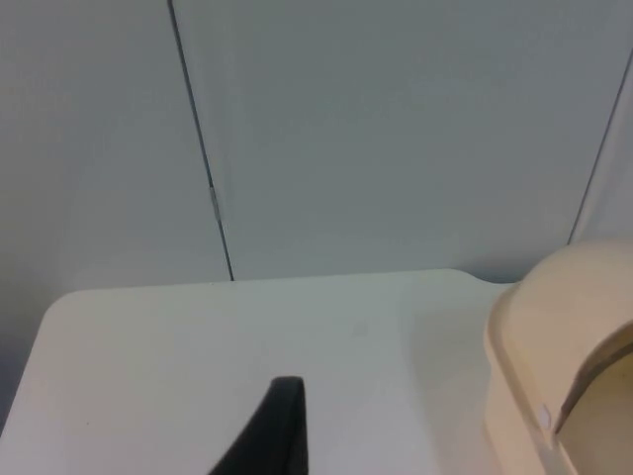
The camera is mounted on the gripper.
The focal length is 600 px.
Depth comparison of the point at (430, 450) and the point at (591, 355): the farther is the point at (430, 450).
The camera sees the grey partition wall near (396, 129) at a depth of 58.4 cm.
The distance separating the point at (377, 447) and the grey partition wall near (396, 129) is roughly 30.1 cm.
The point at (284, 46) lies at roughly 51.7 cm from the camera.
Behind the point at (361, 78), at a greater camera distance, sits the point at (613, 174), by 9.9 cm.
The distance between the lens and the point at (317, 307) is 69.4 cm.
From the lens, the point at (377, 447) is about 56.5 cm away.
In the real scene, the point at (430, 450) and the point at (613, 174) are separated by 34.5 cm, point to point.
